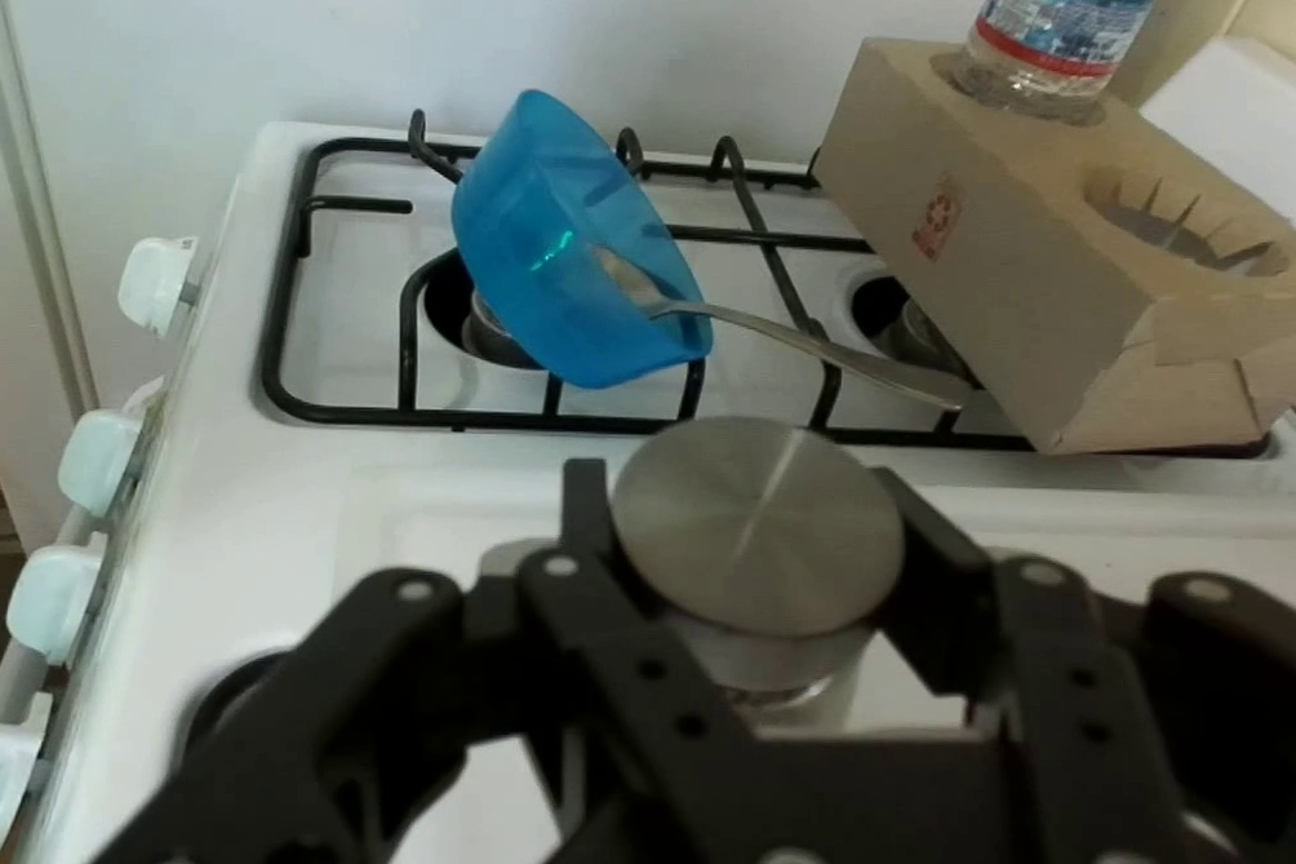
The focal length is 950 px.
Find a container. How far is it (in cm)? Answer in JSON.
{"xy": [758, 523], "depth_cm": 14.2}
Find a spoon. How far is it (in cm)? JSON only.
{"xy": [830, 349], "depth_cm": 38.6}
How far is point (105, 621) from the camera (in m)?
0.30
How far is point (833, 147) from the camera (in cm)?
48.8
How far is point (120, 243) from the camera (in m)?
0.64
